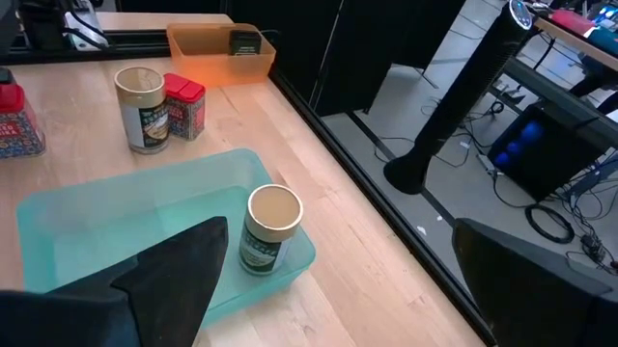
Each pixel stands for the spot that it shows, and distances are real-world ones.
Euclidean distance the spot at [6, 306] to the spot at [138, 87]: 0.43 m
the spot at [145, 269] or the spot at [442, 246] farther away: The spot at [442, 246]
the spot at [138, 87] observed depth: 0.41 m
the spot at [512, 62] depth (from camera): 2.24 m
